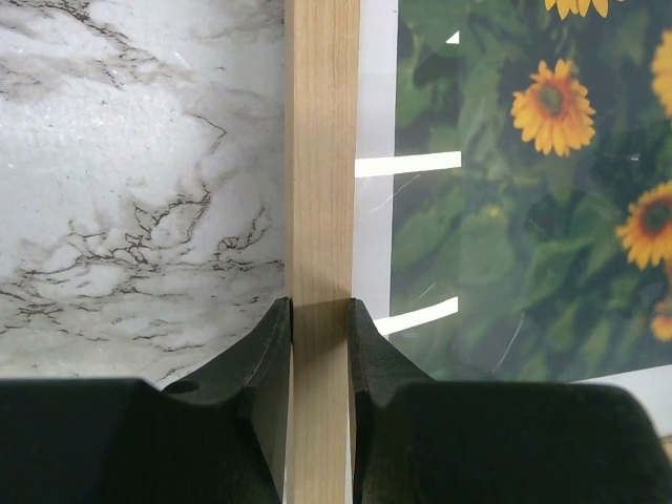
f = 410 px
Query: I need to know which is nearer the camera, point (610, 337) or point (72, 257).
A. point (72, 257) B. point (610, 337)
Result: A
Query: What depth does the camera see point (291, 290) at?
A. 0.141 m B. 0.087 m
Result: A
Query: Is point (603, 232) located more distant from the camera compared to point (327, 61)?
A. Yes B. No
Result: A
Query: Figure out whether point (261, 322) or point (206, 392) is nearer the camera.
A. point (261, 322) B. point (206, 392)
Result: B
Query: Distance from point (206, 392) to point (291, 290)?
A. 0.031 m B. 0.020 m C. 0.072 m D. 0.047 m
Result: C
